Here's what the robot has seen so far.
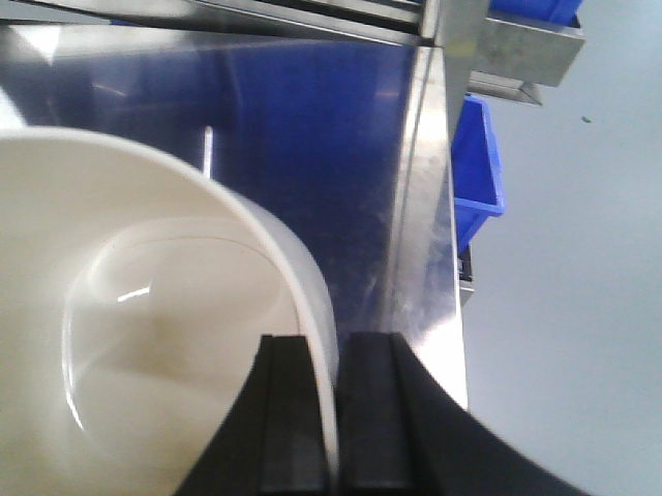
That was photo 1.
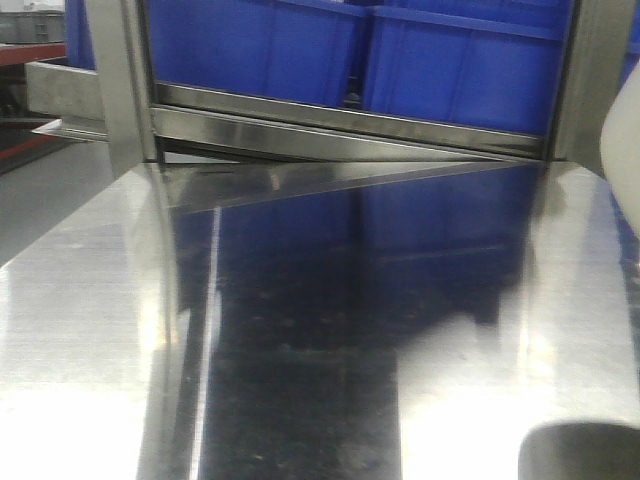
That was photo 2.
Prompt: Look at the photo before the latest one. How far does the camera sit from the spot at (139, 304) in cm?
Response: 17.2

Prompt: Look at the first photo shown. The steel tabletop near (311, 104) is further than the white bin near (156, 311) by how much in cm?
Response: 31.5

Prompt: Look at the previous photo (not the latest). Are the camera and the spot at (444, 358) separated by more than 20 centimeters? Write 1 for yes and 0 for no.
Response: 1

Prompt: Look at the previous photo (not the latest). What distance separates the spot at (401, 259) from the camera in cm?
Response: 37.8

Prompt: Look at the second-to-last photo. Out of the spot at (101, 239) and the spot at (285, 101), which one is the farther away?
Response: spot at (285, 101)

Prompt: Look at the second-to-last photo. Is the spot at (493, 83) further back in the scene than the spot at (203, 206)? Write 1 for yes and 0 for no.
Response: 1

